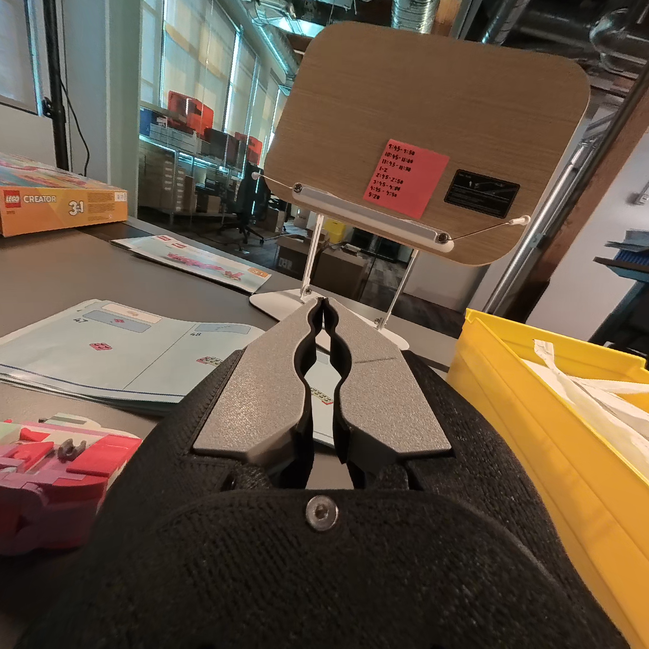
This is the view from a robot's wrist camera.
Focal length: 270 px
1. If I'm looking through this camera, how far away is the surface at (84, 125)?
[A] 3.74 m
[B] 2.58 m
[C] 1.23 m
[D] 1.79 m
B
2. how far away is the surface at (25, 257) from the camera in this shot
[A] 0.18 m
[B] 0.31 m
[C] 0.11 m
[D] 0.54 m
B
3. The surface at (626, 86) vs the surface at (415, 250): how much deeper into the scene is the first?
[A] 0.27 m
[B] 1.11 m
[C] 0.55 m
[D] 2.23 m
D
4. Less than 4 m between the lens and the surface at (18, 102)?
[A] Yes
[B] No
A
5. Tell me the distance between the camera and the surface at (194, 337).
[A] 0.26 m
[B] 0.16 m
A
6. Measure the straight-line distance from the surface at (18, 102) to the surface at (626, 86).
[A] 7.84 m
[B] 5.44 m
B
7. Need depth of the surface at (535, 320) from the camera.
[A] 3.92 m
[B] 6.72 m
A
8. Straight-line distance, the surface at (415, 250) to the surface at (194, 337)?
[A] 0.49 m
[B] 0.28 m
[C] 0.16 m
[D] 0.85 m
B
